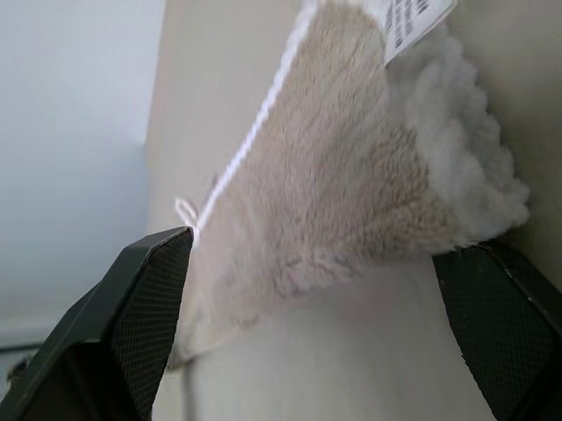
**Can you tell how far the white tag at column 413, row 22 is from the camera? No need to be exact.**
Around 3 inches.

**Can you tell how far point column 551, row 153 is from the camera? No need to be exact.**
Around 3 inches.

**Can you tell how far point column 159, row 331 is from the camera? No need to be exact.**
Around 3 inches.

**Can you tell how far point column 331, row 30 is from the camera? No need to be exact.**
Around 4 inches.

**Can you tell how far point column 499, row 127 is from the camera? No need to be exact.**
Around 3 inches.

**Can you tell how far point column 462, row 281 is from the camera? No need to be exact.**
Around 3 inches.

